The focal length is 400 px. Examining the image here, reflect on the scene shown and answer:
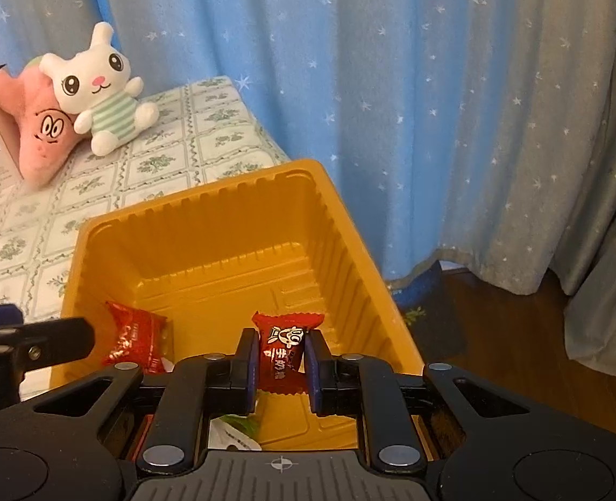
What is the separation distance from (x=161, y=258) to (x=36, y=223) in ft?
0.786

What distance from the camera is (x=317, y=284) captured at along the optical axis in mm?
325

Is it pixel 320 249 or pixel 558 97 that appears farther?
pixel 558 97

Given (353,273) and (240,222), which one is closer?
(353,273)

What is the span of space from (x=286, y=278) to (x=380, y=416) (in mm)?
264

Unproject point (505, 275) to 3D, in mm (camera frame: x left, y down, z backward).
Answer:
(-616, 79, -1151)

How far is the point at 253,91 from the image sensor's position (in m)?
0.783

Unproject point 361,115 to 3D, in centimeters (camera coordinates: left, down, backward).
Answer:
(-11.6, -28.6, -82.3)

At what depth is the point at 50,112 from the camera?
19.47 inches

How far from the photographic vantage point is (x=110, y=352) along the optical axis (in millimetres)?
258

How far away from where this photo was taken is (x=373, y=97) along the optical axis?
78.3 centimetres

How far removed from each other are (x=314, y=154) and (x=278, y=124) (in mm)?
111

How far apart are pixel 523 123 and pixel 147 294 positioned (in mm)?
903

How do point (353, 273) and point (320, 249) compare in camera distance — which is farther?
point (320, 249)

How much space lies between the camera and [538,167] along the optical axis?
87.7cm

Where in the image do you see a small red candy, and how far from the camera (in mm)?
[285,350], 134 mm

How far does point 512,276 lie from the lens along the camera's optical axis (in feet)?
3.732

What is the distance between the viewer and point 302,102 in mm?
815
